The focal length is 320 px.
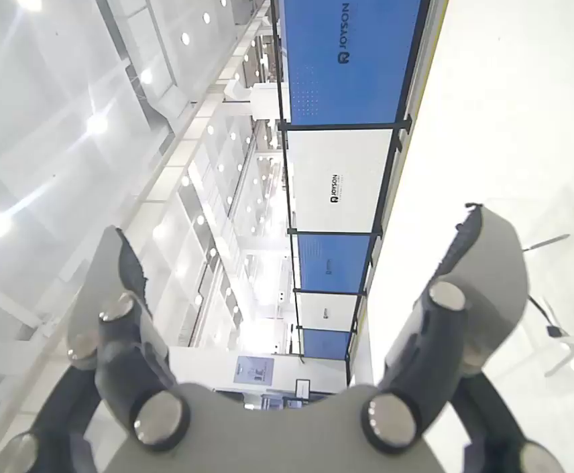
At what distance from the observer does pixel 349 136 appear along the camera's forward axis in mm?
2536

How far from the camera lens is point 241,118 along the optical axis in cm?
568.4

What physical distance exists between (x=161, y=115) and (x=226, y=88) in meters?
1.43

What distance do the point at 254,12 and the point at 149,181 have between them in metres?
4.61

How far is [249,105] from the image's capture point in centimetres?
556.7

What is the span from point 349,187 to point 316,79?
3.599ft

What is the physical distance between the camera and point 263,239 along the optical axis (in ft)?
20.62

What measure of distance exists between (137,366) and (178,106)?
221.08 inches

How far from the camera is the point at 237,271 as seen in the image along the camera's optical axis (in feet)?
20.97

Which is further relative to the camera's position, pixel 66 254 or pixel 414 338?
pixel 66 254

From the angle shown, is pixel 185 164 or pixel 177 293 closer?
pixel 185 164

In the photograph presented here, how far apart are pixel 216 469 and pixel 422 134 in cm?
47.9

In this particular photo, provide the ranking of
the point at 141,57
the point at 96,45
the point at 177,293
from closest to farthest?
the point at 96,45 → the point at 141,57 → the point at 177,293

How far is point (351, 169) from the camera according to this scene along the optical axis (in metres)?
2.78

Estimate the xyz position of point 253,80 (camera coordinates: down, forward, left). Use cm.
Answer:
(-315.3, 583.0, 62.4)

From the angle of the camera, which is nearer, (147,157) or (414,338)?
(414,338)

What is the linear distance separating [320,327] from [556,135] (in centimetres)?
508.4

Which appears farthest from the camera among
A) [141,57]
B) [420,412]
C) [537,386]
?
[141,57]

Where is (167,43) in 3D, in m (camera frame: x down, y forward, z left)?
(-2.976, 4.399, 1.807)

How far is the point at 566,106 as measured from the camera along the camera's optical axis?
183mm

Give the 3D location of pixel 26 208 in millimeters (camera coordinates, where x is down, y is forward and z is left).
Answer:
(-301, 3030, 2653)

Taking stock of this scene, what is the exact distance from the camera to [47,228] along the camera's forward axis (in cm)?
328.6

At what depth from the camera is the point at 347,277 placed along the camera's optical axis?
13.132ft
